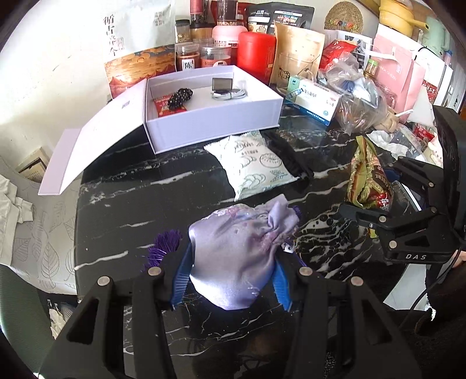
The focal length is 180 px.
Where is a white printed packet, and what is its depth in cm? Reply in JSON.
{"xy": [254, 170], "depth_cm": 19.2}
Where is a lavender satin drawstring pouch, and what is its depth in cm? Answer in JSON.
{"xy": [235, 242], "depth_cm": 8.7}
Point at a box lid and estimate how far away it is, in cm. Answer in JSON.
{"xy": [78, 147], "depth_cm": 27.1}
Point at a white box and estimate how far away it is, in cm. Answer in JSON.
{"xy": [207, 119], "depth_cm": 24.9}
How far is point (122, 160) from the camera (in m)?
0.251
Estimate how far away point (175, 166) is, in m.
0.246
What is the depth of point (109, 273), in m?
0.150
